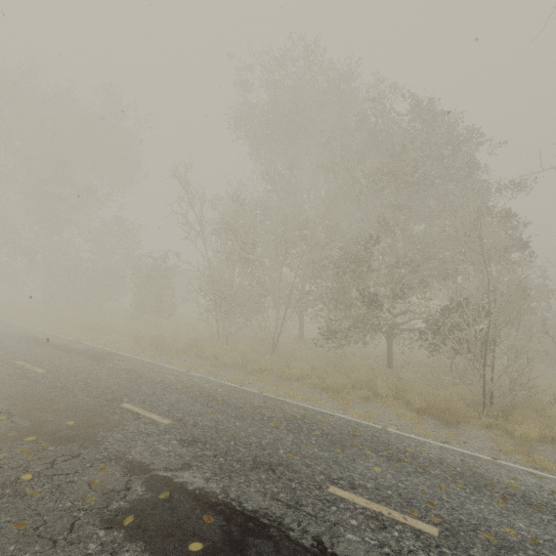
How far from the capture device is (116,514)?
3.81m

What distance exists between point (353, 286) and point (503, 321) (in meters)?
5.77

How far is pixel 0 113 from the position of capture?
22.5 meters

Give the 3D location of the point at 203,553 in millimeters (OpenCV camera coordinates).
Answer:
(-812, 3017, 3360)

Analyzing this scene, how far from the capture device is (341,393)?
9984mm

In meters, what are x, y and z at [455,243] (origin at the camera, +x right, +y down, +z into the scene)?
(6.89, -1.31, 12.12)

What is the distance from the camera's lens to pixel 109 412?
6.61 m

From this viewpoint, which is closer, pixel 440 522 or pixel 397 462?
pixel 440 522

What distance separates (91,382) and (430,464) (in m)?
8.37

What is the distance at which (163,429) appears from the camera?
6.11m

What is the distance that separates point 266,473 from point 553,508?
183 inches

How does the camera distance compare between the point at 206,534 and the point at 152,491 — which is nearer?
the point at 206,534

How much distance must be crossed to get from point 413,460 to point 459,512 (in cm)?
154

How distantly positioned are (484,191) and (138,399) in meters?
14.6

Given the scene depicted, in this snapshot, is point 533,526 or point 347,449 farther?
point 347,449

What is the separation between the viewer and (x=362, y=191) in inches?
569

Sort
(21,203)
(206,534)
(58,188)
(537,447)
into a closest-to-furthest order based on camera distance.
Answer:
(206,534), (537,447), (58,188), (21,203)

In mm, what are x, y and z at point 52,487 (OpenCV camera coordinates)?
(-3051, 2830, 4182)

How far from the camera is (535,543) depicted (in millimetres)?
4027

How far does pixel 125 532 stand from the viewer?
355 centimetres

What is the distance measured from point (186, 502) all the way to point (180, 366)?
8.37 m

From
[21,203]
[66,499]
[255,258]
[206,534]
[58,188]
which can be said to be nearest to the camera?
[206,534]

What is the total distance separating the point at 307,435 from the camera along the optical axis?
6622 millimetres
